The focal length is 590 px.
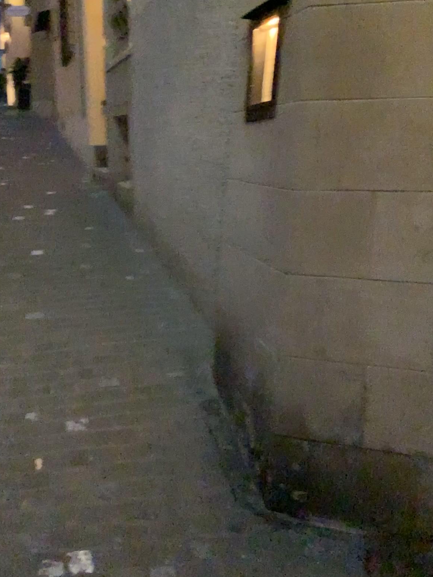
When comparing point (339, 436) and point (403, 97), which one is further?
point (339, 436)

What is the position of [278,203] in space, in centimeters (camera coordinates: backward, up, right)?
(-211, 31, 22)

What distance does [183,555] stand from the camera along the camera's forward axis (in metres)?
1.99

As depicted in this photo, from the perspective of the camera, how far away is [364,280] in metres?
2.04

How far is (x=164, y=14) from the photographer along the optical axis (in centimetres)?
389

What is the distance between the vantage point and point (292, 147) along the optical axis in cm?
205

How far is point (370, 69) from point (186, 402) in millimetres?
1687

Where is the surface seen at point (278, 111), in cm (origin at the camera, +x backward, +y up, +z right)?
(-207, 63, 22)

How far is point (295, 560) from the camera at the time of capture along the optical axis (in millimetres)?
2006

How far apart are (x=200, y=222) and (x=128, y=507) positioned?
5.75 feet

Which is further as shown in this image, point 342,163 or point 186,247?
point 186,247

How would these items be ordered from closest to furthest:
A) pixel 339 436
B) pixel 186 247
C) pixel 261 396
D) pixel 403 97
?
pixel 403 97, pixel 339 436, pixel 261 396, pixel 186 247

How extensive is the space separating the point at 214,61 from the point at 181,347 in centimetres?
156

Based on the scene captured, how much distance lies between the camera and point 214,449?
2.54 m

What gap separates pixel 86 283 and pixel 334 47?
2.69 m

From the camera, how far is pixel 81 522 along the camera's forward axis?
208 centimetres

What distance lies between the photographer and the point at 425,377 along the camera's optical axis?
2.03 meters

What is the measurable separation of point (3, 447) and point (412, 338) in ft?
5.43

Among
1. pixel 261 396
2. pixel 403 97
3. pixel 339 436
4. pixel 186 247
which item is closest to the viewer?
pixel 403 97

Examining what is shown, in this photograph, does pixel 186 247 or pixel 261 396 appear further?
pixel 186 247

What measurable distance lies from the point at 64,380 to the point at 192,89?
180 cm

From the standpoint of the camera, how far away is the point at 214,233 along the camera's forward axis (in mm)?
3157

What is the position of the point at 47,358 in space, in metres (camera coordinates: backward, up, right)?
(-3.15, -0.37, -0.89)
